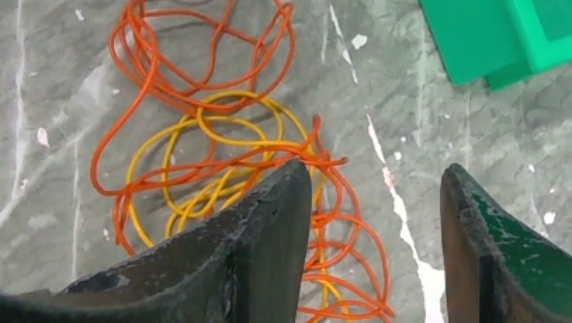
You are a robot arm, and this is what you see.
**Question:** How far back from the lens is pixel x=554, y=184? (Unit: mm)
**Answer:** 320 millimetres

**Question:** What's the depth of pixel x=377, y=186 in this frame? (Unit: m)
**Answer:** 0.292 metres

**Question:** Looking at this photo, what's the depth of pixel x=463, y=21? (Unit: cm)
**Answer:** 27.7 centimetres

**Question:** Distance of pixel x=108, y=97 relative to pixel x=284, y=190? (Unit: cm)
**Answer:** 16.4 centimetres

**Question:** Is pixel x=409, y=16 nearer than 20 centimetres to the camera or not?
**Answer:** No

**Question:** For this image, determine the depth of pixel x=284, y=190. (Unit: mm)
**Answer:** 121 millimetres

